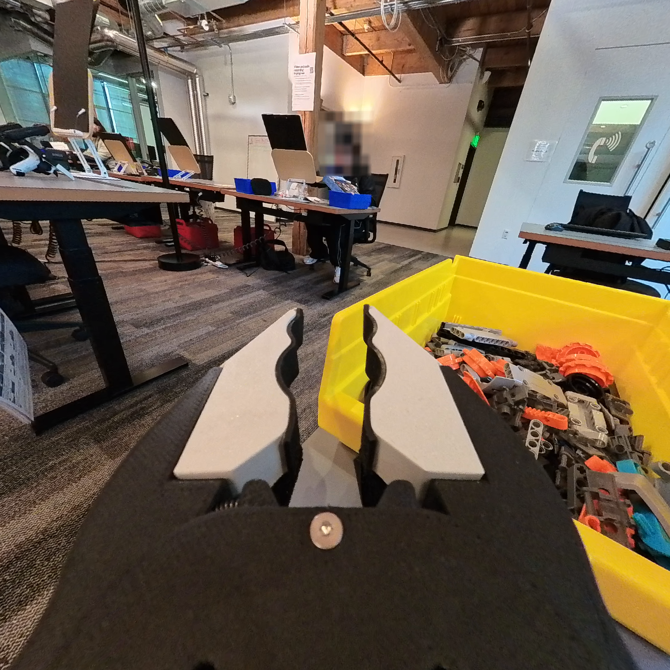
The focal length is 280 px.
Question: Which is closer to where the photo was taken from, the spot at <337, 9> or the spot at <335, 202>?
Answer: The spot at <335, 202>

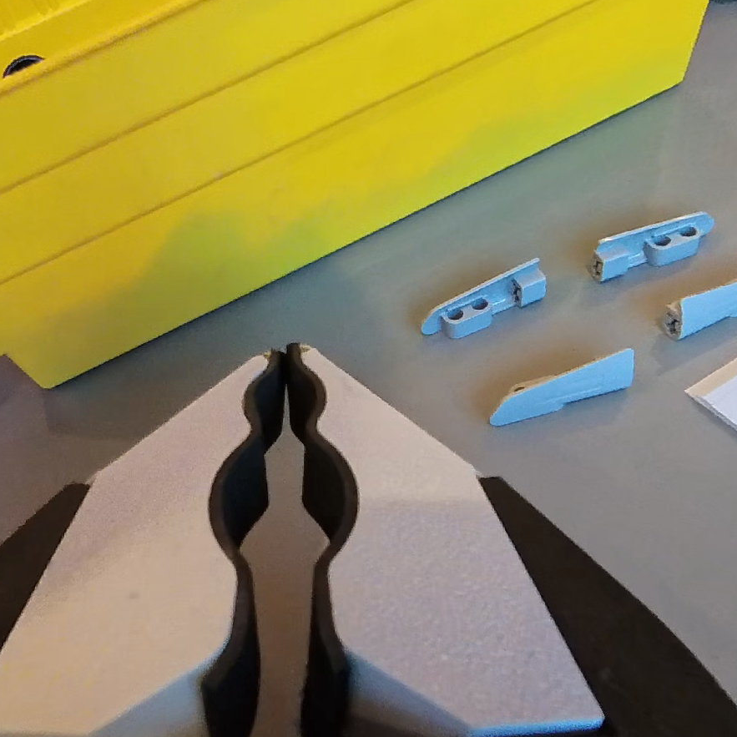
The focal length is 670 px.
Question: Which is closer to where the photo was taken from, the spot at <461, 194> or the spot at <705, 628>?
Answer: The spot at <705, 628>

